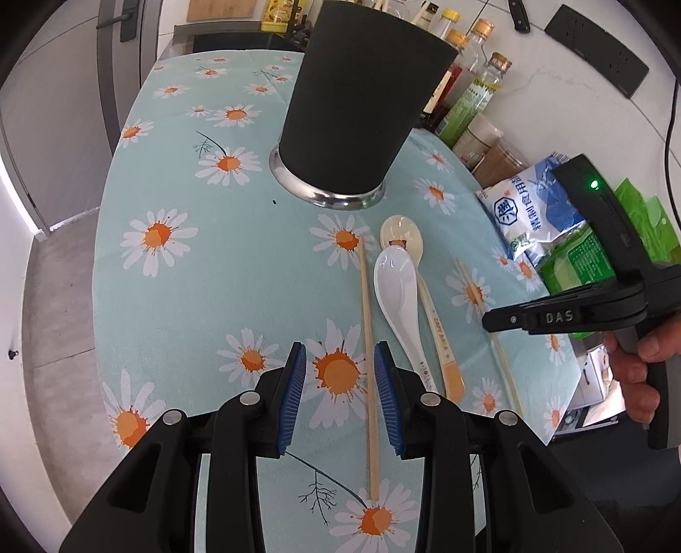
point (357,337)/point (298,424) farther from lens - Point (357,337).
estimated depth of point (301,93) - 157 millimetres.
measured depth of point (374,205) - 239 millimetres.
deeper of point (460,177) and point (193,238) - Point (460,177).
point (292,321) depth value - 163 millimetres.
